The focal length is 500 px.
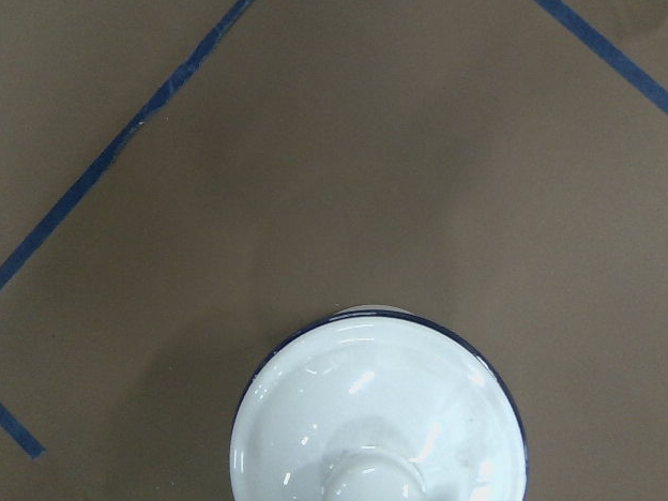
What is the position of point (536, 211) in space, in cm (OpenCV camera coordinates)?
(11.2, -2.2, 27.6)

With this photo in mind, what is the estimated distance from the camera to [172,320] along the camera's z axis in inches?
11.43

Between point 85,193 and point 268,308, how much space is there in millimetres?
130

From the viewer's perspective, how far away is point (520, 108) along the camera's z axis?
10.96 inches

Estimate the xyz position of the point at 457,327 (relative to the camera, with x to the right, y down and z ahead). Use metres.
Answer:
(0.069, 0.043, 0.278)

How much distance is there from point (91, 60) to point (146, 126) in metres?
0.054

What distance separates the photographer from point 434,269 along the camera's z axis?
0.919ft

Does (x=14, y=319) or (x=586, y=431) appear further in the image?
(x=14, y=319)

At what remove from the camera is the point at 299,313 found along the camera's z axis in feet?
0.936

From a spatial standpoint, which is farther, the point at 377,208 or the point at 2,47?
the point at 2,47

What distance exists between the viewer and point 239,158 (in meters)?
0.290

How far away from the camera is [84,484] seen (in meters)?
0.292

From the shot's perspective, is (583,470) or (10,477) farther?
(10,477)

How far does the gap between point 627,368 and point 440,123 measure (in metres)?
0.169

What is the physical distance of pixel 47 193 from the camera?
0.979ft

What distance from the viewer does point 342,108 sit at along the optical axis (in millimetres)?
286

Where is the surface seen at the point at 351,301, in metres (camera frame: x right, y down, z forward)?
(0.010, 0.029, 0.283)

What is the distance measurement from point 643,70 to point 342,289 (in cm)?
20.6

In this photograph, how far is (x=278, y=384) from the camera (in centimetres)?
18.0

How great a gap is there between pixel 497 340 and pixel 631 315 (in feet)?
0.240

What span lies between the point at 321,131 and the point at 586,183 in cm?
15.0
